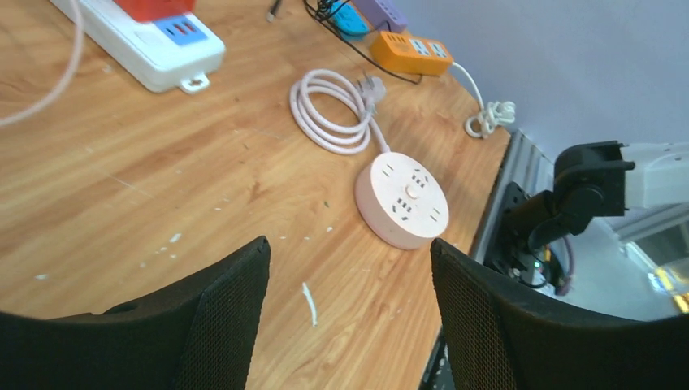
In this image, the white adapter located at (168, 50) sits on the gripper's left.
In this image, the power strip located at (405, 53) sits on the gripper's right.
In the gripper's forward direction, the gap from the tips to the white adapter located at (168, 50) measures 18.3 cm.
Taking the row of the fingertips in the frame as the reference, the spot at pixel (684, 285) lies below it.
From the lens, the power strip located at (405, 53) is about 51.8 cm away.
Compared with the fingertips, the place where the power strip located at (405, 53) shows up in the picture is higher.
